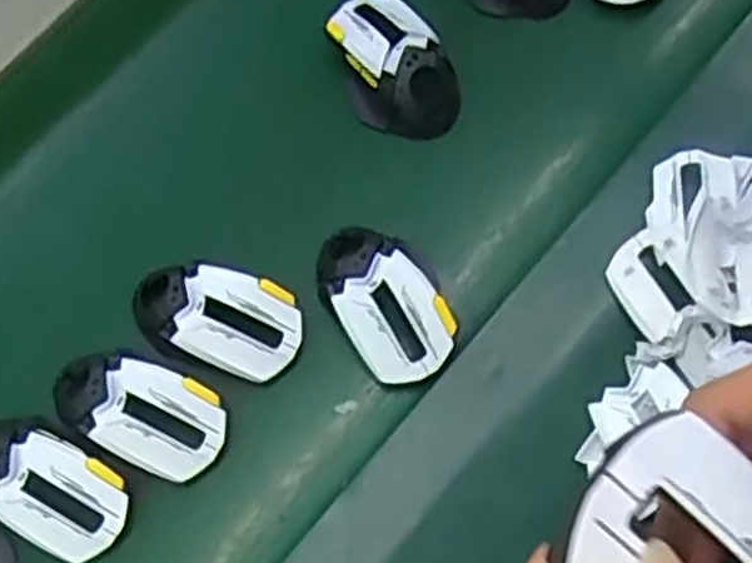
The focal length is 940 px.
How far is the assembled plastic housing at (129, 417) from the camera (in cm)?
60.3
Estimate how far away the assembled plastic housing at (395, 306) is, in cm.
62.1
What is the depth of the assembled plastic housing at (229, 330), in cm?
62.2
